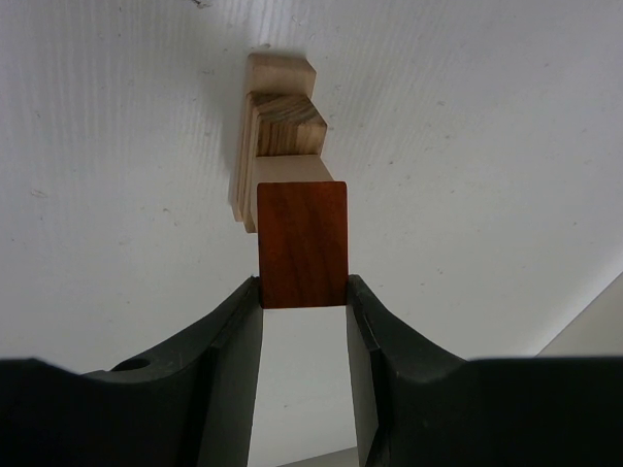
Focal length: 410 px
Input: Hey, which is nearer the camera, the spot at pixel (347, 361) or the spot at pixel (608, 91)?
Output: the spot at pixel (608, 91)
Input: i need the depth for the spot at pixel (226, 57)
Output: 18.4 cm
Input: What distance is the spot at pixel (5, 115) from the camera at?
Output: 17.4 cm
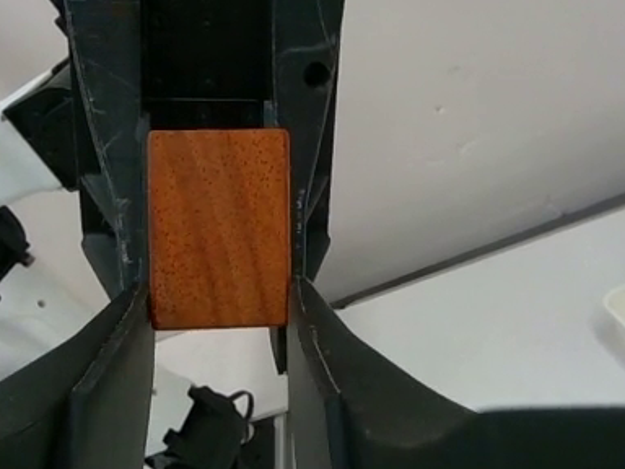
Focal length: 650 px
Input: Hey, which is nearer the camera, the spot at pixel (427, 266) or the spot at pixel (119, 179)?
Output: the spot at pixel (119, 179)
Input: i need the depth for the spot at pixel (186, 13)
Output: 17.6 cm
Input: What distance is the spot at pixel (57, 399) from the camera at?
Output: 7.8 cm
